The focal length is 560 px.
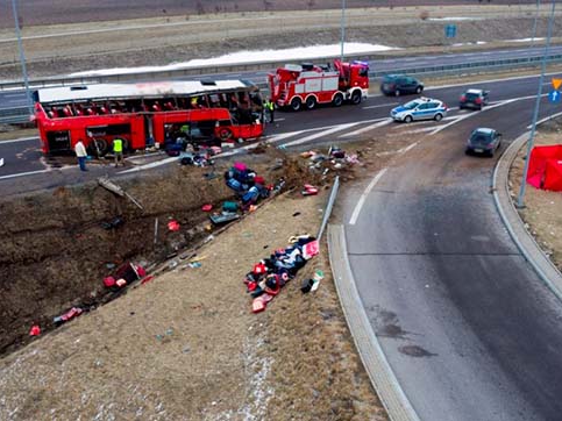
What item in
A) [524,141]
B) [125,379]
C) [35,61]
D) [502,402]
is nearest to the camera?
[502,402]

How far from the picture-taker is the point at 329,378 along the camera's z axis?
40.2ft

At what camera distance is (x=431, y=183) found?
81.5 feet

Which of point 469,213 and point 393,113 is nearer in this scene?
point 469,213

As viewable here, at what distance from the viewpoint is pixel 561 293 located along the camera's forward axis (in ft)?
51.6

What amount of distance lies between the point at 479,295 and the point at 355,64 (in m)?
26.1

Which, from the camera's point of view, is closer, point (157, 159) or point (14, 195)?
point (14, 195)

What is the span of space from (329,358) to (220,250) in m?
8.02

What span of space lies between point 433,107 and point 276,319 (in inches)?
940

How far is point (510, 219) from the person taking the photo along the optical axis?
20.8m

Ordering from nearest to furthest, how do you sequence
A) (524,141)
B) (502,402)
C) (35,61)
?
(502,402) < (524,141) < (35,61)

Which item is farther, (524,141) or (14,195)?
(524,141)

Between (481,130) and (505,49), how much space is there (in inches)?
1855

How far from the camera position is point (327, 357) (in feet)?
42.2

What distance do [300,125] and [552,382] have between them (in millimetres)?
23506

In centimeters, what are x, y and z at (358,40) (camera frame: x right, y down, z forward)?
(1031, -2255, 7468)

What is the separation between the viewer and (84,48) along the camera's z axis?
6330cm

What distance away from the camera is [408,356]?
1311 cm

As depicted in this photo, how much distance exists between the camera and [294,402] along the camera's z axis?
11.9 m

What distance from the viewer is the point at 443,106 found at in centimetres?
3555

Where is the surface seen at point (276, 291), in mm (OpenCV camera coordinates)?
(-138, 2380, 16609)

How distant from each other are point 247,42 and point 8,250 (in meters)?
53.4

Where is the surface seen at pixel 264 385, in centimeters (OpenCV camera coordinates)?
(-37, 394, 1271)
